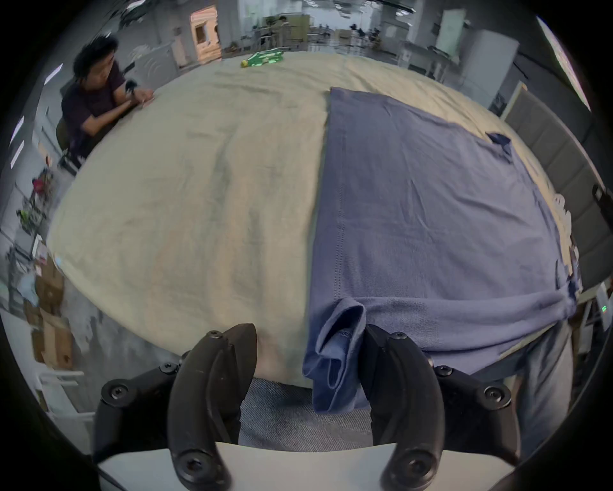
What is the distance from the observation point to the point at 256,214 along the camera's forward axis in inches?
5.59

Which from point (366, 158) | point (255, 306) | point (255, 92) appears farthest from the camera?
point (255, 92)

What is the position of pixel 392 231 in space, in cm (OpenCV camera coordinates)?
(7.2, -1.2, 14.2)

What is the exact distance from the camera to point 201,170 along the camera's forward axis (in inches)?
6.55

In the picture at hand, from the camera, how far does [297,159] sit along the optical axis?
0.169 meters

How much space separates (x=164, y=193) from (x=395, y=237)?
236mm

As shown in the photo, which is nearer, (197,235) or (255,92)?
(197,235)

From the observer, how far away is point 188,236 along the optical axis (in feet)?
0.442

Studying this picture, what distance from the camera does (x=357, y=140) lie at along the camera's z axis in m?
0.186

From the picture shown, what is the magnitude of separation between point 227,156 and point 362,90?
312 mm

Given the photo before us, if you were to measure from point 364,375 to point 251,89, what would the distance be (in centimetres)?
45.8

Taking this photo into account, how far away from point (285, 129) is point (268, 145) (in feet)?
0.125

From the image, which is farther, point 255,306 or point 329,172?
point 329,172

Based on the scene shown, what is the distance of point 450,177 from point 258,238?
235mm

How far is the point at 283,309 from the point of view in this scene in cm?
11.8

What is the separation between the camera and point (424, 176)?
0.167m

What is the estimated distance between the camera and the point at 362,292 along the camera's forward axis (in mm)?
142

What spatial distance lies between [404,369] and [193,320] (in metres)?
0.138

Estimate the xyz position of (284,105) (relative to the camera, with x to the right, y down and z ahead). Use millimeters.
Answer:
(-33, -215, 223)

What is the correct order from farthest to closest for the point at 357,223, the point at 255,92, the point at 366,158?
the point at 255,92 → the point at 366,158 → the point at 357,223

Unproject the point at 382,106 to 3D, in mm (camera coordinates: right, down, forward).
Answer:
(132, -244, 238)

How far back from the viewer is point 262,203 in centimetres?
14.6

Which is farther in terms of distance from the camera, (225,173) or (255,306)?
(225,173)
